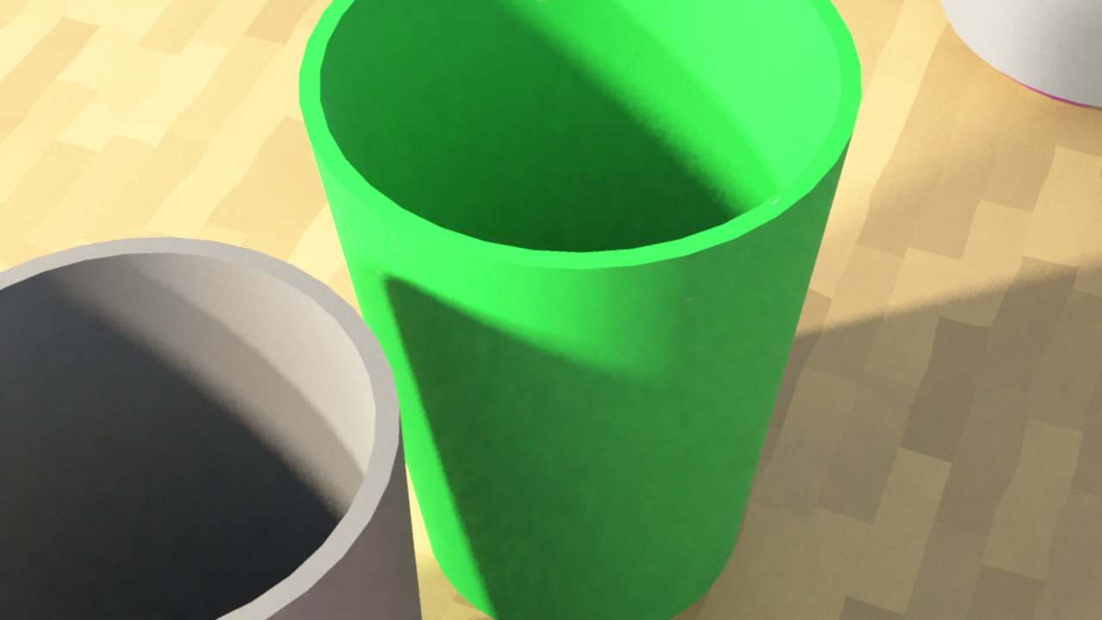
Input: Give me the depth of the cup at 587,361.
Options: 38mm | 145mm | 281mm | 74mm
Output: 281mm
Input: Estimate the camera's range to the point at 435,13.
Options: 320mm | 529mm
Output: 320mm
Input: Report the depth value at the point at 188,257.
Options: 123mm | 270mm
Output: 270mm
Input: Which is more close to camera, the point at 609,216 or the point at 826,40?
Options: the point at 826,40 | the point at 609,216
Output: the point at 826,40
Input: Estimate the camera's range to the point at 783,147.
Options: 186mm | 319mm
Output: 319mm
Input: What's the z-distance of the point at 589,246 from the camera?
Options: 215mm | 360mm
Output: 360mm
Input: How far away does the point at 414,502 sit from the point where this was shot?
Options: 216mm | 631mm | 1078mm | 369mm
Output: 369mm
